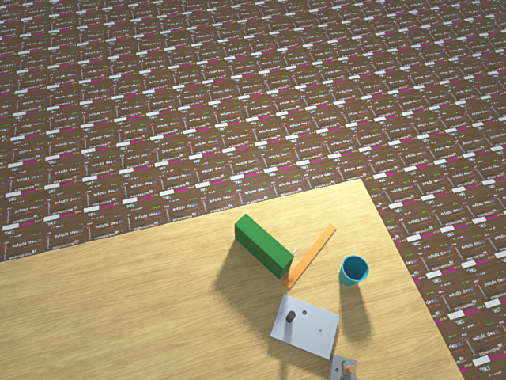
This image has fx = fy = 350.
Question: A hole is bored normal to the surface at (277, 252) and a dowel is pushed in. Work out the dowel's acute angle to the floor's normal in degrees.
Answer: 0 deg

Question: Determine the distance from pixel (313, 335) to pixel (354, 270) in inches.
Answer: 8.8 inches

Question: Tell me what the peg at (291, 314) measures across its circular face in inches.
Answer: 0.8 inches

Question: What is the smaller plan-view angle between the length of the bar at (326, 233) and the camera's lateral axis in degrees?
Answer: 50 deg

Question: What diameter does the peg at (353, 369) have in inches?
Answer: 0.7 inches

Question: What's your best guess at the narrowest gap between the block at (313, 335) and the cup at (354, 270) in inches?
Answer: 3.5 inches

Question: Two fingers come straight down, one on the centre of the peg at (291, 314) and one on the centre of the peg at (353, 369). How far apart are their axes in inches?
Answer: 7.2 inches

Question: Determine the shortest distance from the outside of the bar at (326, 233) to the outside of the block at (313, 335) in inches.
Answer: 1.0 inches

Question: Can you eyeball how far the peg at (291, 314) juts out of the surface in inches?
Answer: 2.2 inches

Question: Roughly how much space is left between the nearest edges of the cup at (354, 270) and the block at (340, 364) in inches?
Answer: 7.4 inches

